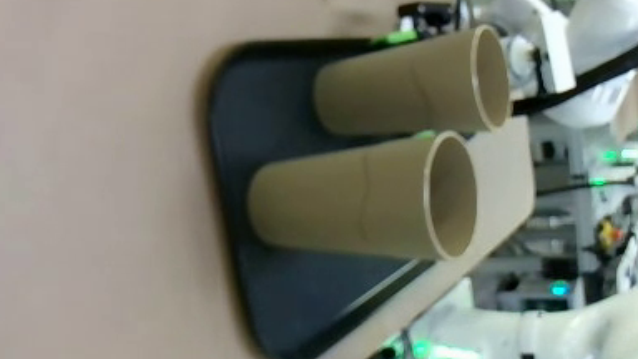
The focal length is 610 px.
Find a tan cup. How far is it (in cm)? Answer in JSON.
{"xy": [397, 198], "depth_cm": 37.1}
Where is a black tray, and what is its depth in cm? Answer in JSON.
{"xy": [306, 298], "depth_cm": 50.5}
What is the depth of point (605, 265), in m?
2.317
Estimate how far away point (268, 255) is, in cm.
46.7
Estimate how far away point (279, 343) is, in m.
0.471
